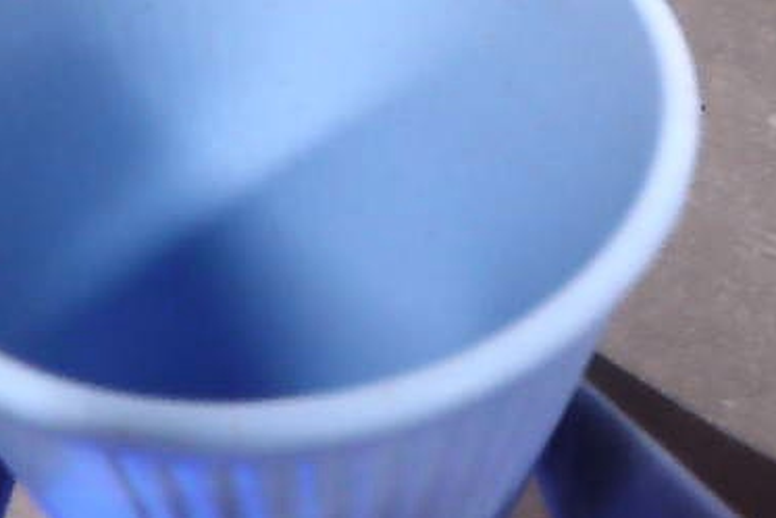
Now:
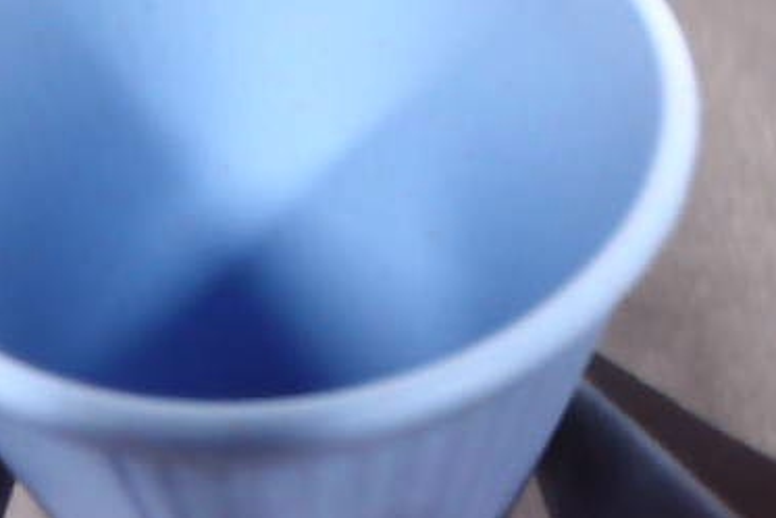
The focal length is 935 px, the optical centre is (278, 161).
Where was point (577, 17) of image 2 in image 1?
moved
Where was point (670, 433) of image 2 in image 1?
on the gripper
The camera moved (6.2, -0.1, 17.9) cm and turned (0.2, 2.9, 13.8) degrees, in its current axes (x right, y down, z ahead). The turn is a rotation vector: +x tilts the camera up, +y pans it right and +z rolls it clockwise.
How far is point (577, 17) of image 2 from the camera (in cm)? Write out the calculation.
Same point in image 1: it moved, so can't triangulate
Depth by eye ≈ 9.0 cm
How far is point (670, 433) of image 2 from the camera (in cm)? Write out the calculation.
Same point in image 1: it moves with the camera, so can't triangulate
Depth by eye ≈ 9.8 cm
